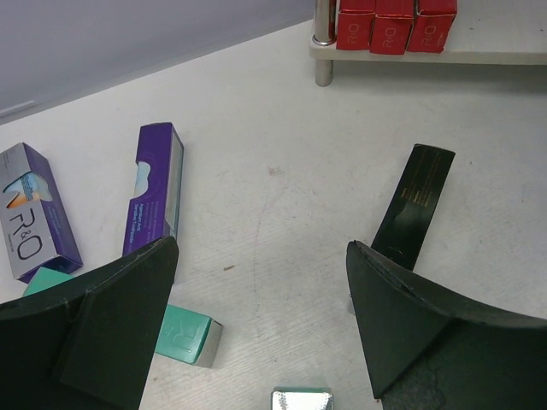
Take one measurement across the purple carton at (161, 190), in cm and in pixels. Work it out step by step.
Physical size: about 5.1 cm
Edge pixels: (135, 187), (180, 193)
Size in pixels = sqrt((180 - 135)^2 + (193 - 187)^2) = 45 px
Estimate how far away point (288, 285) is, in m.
0.340
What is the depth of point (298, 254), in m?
0.355
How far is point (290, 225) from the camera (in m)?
0.373
